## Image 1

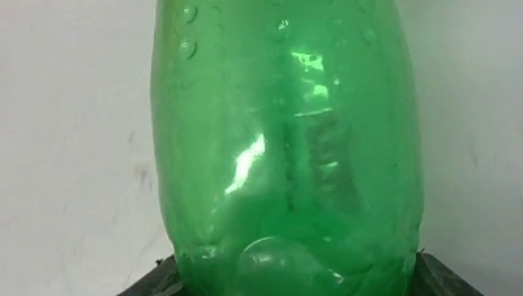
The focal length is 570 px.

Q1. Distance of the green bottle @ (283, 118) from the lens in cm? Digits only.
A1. 10.9

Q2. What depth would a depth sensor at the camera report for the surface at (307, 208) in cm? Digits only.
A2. 10.6

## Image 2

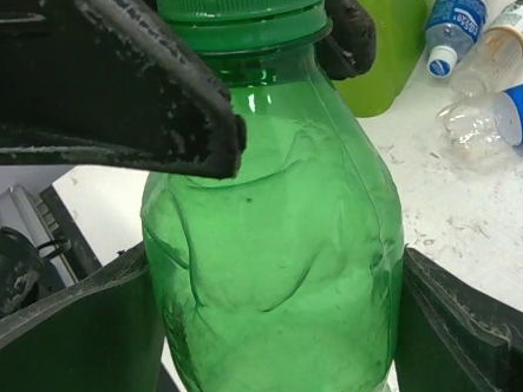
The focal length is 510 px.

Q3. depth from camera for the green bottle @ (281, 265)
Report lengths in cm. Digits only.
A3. 9.5

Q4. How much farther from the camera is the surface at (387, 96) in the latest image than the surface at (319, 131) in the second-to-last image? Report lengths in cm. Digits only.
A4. 49.1

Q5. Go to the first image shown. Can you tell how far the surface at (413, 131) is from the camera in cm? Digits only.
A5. 11.9

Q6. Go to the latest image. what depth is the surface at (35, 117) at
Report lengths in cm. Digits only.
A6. 9.4

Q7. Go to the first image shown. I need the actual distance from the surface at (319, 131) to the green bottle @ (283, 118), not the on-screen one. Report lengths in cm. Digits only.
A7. 0.7

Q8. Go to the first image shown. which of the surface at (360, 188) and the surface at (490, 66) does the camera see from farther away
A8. surface at (490, 66)

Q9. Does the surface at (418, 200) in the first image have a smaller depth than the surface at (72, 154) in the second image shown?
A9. No.

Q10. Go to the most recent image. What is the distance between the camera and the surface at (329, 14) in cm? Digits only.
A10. 10.9

